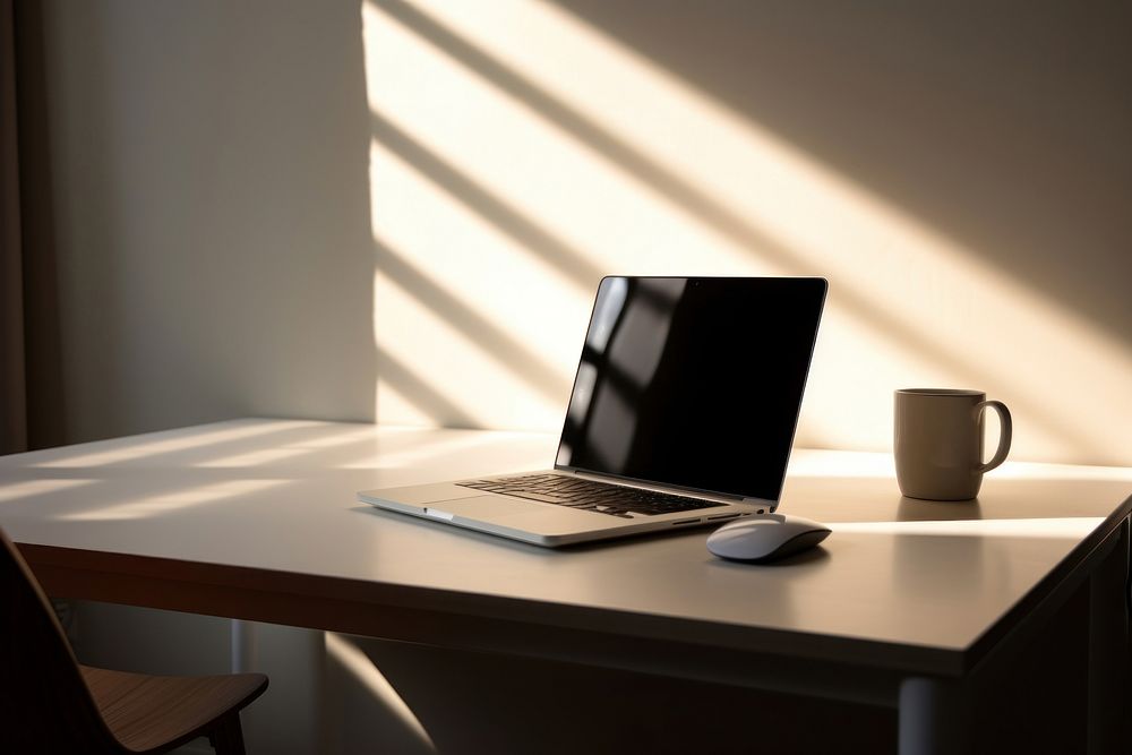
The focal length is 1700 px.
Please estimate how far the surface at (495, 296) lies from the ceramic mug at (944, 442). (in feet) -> Close to 2.3 feet.
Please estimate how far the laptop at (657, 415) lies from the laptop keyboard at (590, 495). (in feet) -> Close to 0.4 feet.
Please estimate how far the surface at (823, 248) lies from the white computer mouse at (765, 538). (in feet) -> Close to 2.0 feet.
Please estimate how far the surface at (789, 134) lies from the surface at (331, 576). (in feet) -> Close to 2.7 feet.
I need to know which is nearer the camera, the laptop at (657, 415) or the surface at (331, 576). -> It's the surface at (331, 576).
